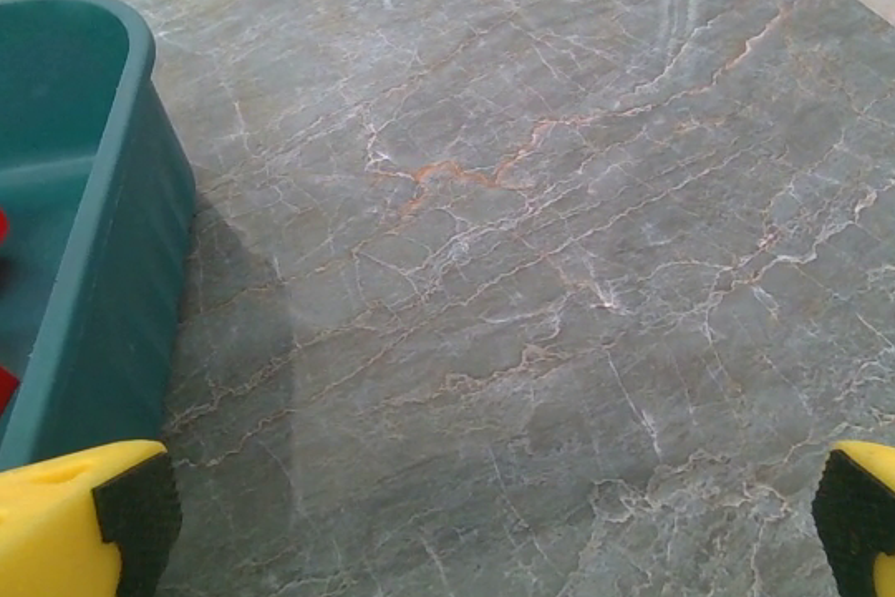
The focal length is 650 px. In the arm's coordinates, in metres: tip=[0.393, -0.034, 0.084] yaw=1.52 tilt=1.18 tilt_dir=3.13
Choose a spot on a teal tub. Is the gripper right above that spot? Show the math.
Teal tub: pixel (65, 135)
Where the gripper would land: (525, 588)
Gap right in the picture ≈ -0.163 m
Gap up in the picture ≈ 0.148 m
Picture right, in the arm's axes = (cos(yaw), sin(yaw)) = (cos(1.52), sin(1.52)) = (0.051, 0.999)
Picture up, in the arm's axes = (-sin(yaw), cos(yaw)) = (-0.999, 0.051)
Move = gap right · picture right + gap up · picture up = -0.163 · (0.051, 0.999) + 0.148 · (-0.999, 0.051) = (-0.156, -0.155) m
New position = tip + move = (0.393, -0.034) + (-0.156, -0.155) = (0.237, -0.189) m
Length of the move = √((-0.156)² + (-0.155)²) = 0.220 m
Lined up (within 0.02 m)? 0.220 ≥ 0.02, so no
